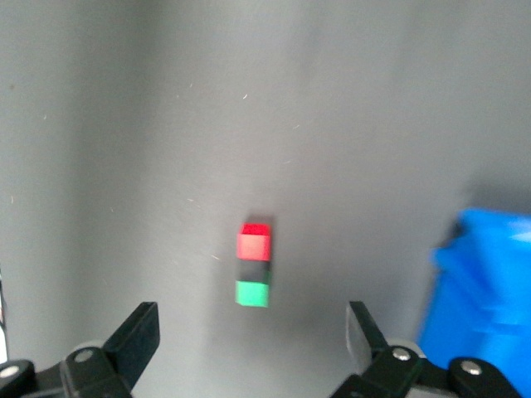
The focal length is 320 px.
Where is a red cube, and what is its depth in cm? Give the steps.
Pixel: (253, 245)
Edge pixels: (253, 224), (253, 259)
Span in the image = 259 - 224 = 35 px
Physical span ~ 4.6 cm
Depth = focal length * physical span / span in the image = 320 * 4.6 / 35 = 42.1 cm
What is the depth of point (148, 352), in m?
0.140
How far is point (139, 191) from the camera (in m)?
0.413
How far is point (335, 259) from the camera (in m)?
0.440
